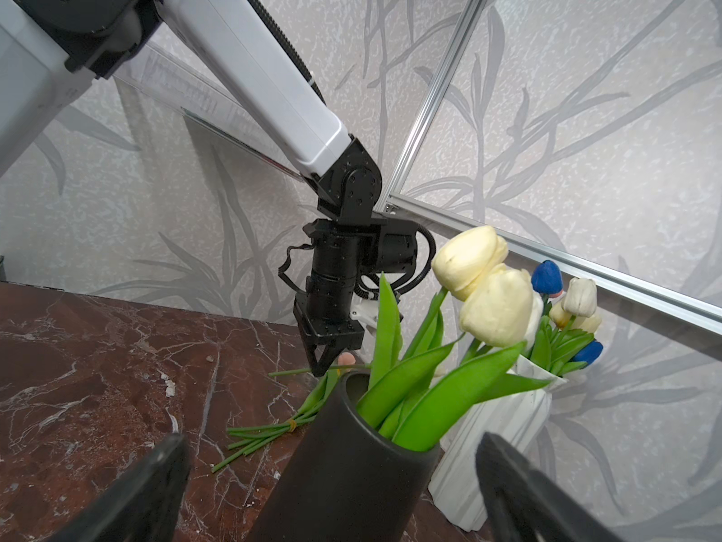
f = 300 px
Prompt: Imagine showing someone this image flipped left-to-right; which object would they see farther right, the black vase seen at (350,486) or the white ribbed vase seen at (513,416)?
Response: the black vase

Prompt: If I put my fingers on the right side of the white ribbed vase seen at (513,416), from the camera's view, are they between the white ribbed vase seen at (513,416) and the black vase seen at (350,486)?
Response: no

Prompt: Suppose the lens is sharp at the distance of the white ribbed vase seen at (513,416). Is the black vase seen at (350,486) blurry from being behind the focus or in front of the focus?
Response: in front of the focus

